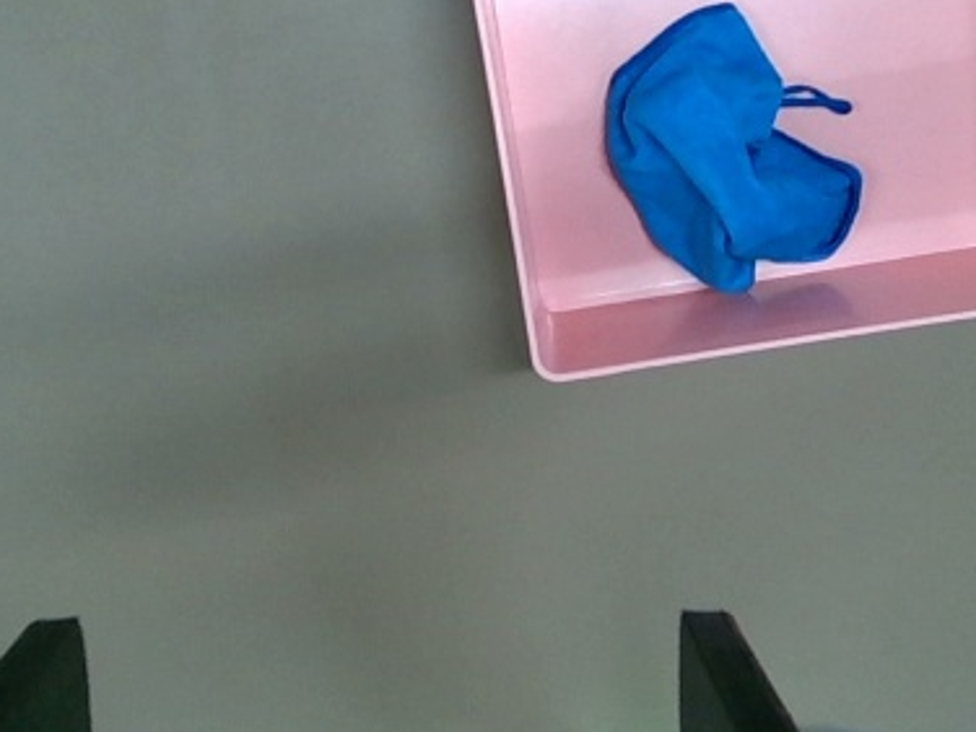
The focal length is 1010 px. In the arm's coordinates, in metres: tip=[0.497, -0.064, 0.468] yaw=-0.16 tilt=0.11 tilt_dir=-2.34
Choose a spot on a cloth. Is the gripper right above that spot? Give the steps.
Cloth: at (730, 195)
Where the gripper would land: (470, 209)
Offset right in the picture ≈ 0.144 m
Offset up in the picture ≈ 0.018 m
Picture right, in the arm's axes = (cos(yaw), sin(yaw)) = (cos(-0.16), sin(-0.16)) = (0.987, -0.159)
Picture up, in the arm's axes = (-sin(yaw), cos(yaw)) = (0.159, 0.987)
Move = offset right * picture right + offset up * picture up = 0.144 * (0.987, -0.159) + 0.018 * (0.159, 0.987) = (0.145, -0.005) m
Target = tip + move = (0.497, -0.064) + (0.145, -0.005) = (0.642, -0.069) m
Distance to move = sqrt(0.145^2 + (-0.005)^2) = 0.145 m
Lined up (within 0.02 m)? 0.145 >= 0.02, so no
